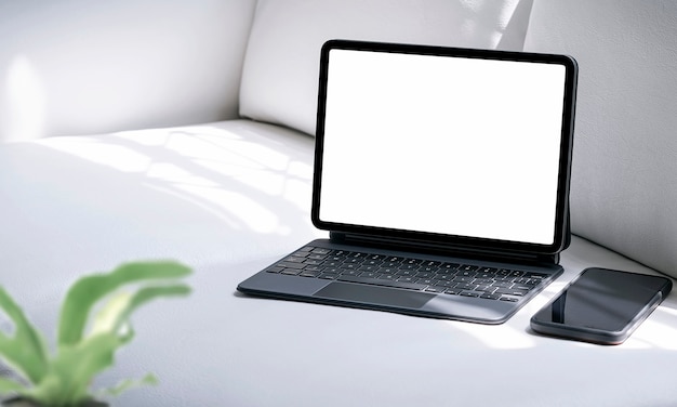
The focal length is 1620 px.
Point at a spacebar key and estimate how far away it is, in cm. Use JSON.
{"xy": [382, 283], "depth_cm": 149.4}
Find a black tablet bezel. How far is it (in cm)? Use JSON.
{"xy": [441, 237], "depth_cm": 157.0}
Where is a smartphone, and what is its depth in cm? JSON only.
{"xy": [601, 305], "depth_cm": 143.3}
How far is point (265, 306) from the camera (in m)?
1.447
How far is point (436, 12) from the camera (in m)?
1.891
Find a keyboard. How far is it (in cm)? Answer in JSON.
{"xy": [410, 274], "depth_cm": 151.7}
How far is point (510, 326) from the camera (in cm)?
140.7
